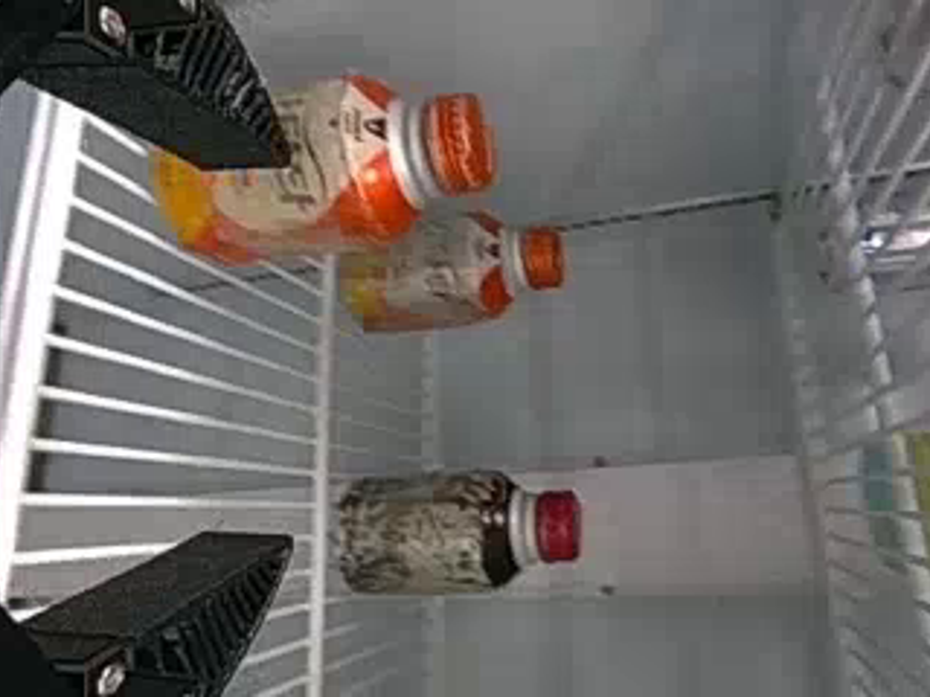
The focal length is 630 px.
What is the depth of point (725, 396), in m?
0.466
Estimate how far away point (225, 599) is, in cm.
14.6
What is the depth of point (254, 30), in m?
0.296
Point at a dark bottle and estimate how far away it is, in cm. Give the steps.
Pixel: (443, 532)
Edge pixels: (342, 538), (580, 526)
Size in the image = sqrt((580 - 342)^2 + (538 - 526)^2) = 238 px
Real size: about 12.4 cm
Distance = focal length * real size / size in the image = 630 * 12.4 / 238 = 32.8 cm
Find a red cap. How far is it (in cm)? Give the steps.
Pixel: (559, 509)
Edge pixels: (558, 492), (558, 561)
Size in the image = 561 - 492 = 69 px
Real size: about 3.4 cm
Distance = focal length * real size / size in the image = 630 * 3.4 / 69 = 31.0 cm
